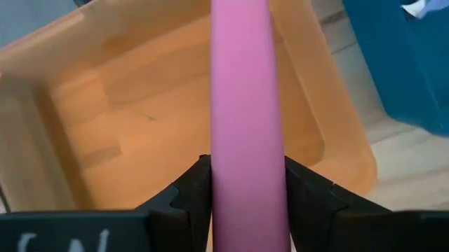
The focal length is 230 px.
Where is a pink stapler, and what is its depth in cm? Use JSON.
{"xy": [245, 105], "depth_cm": 9.6}
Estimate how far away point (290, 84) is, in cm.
20.3
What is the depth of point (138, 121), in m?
0.22
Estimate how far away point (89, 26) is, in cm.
17.8
